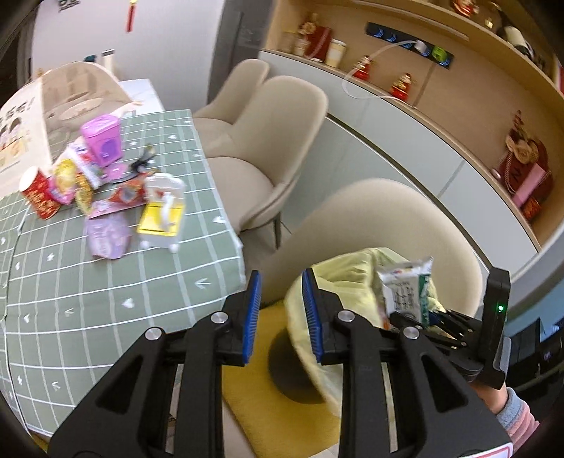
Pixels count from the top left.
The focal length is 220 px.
what's the real distance the soft green tablecloth at [106, 299] to the purple box at [102, 139] 29.5 centimeters or so.
I'd like the distance from the camera to the purple box at [102, 139]. Looks like 28.2 centimeters.
Is the separation between pixel [165, 303] and the camera under 10 centimeters? (Y/N) N
The soft green tablecloth at [106, 299] — depth? Its depth is about 19.0 centimeters.
Estimate the distance between the camera and pixel [440, 151]. 52.9 centimeters, roughly.
